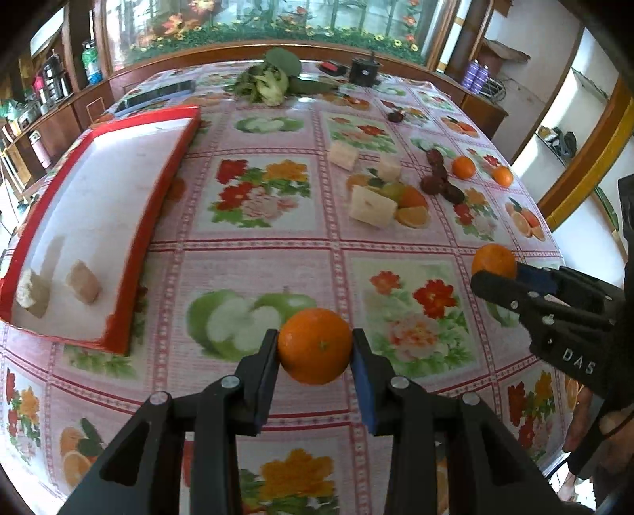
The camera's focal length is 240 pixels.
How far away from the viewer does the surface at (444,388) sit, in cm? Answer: 14.0 cm
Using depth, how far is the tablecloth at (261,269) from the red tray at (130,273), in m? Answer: 0.093 m
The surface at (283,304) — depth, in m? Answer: 0.157 m
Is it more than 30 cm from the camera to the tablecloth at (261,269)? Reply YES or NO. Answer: NO
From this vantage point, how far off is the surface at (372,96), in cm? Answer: 37.4 cm
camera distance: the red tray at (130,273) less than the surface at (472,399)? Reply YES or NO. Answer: NO
